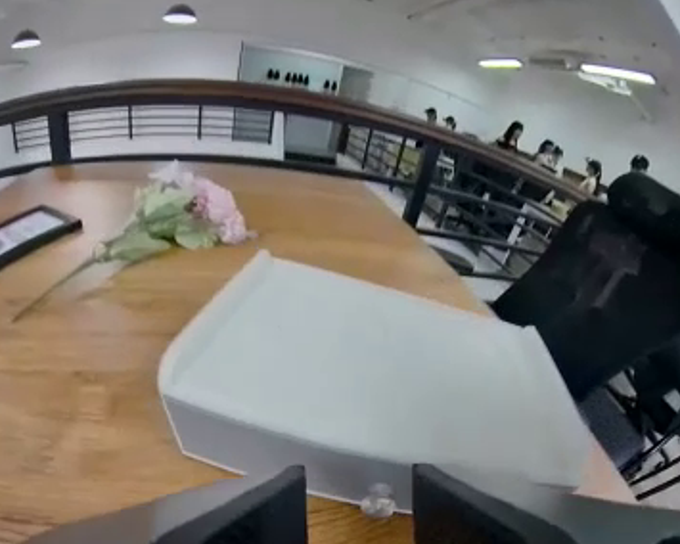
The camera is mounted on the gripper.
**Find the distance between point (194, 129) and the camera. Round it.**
564cm

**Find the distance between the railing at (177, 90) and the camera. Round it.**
75cm

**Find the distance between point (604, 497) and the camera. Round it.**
15cm

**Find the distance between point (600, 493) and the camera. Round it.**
15cm

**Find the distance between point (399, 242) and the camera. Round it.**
54cm

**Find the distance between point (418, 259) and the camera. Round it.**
49cm

